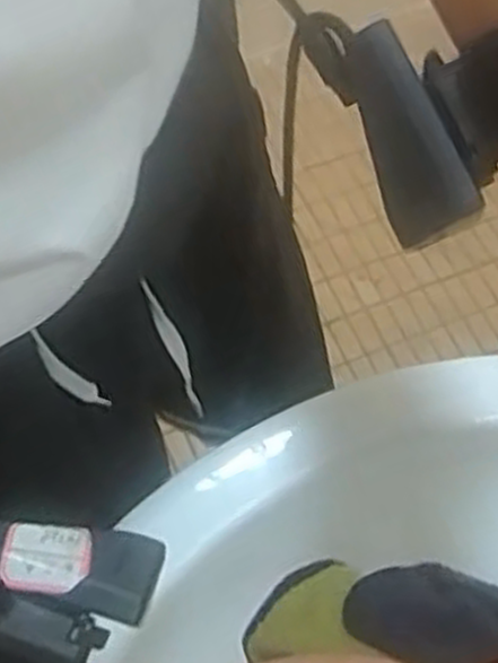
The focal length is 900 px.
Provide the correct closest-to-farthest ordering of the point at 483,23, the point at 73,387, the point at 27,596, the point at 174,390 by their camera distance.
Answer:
the point at 483,23 < the point at 27,596 < the point at 73,387 < the point at 174,390

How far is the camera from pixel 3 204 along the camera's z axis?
303 mm

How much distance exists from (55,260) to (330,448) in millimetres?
224

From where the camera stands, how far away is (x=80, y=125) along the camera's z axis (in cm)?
29.9

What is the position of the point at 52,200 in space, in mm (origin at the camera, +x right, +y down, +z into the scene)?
(-66, -44, 310)

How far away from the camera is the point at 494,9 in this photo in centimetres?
25.4

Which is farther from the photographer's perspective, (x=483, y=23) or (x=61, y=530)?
(x=61, y=530)

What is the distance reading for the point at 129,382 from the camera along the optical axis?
1.689ft

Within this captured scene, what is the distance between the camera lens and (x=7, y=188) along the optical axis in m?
0.30

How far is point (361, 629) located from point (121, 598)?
0.10 metres

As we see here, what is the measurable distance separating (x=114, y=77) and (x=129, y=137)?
0.02m

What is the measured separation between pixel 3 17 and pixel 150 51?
59mm

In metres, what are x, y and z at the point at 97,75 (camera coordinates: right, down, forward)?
(-0.049, -0.083, 0.293)

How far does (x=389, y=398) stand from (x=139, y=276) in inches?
5.90

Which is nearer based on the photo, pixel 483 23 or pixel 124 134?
pixel 483 23

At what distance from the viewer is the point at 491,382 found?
480 millimetres

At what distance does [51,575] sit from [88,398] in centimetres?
19.7

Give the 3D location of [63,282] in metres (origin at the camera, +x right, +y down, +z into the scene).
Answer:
(-0.067, -0.018, 0.333)

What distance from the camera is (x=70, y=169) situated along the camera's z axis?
0.30 metres

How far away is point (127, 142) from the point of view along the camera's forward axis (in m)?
0.32

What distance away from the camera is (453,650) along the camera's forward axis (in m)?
0.30

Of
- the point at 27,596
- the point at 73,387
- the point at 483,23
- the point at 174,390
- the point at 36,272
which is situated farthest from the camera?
the point at 174,390

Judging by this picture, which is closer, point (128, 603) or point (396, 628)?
point (128, 603)
